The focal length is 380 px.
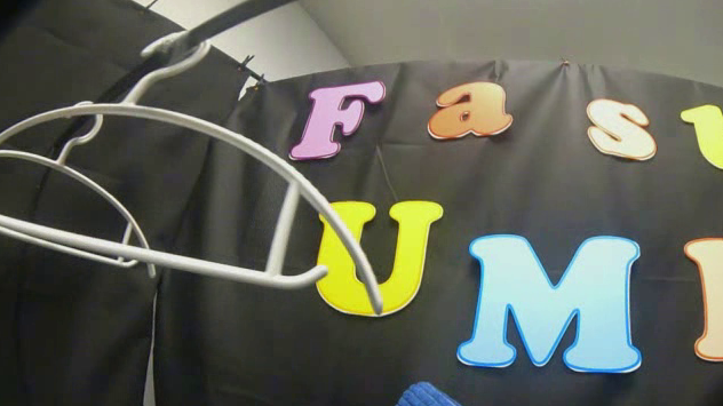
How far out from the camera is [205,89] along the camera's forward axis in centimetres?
152.7

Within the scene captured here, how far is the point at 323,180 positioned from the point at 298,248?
0.243m

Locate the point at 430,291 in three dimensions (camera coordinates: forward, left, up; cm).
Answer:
(76.3, -14.8, -21.6)

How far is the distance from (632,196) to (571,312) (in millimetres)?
352

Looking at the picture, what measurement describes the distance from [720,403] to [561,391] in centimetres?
36.5

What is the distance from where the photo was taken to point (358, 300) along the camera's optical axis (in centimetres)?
81.6

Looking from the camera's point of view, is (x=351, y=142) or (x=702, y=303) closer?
(x=702, y=303)

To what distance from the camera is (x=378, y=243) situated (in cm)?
89.7

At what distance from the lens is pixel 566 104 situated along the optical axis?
88.7 centimetres

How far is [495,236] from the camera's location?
0.769 metres

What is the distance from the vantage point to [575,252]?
0.667 meters

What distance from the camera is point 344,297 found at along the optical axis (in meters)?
0.833

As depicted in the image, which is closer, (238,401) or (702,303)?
(702,303)

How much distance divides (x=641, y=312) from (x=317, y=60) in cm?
341.4

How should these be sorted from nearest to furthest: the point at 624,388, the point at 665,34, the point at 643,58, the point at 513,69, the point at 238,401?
the point at 624,388 < the point at 238,401 < the point at 513,69 < the point at 665,34 < the point at 643,58

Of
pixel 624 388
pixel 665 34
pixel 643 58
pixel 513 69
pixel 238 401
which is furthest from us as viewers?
pixel 643 58

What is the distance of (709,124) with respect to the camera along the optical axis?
662mm

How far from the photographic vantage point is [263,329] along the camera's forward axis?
0.881 meters

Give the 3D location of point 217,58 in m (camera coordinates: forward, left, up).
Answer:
(1.587, 0.743, 0.830)

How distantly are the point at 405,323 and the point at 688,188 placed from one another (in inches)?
30.29

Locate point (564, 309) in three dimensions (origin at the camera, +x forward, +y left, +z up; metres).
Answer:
(0.610, -0.396, -0.229)

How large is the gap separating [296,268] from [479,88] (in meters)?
0.789

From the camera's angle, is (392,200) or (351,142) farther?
(351,142)
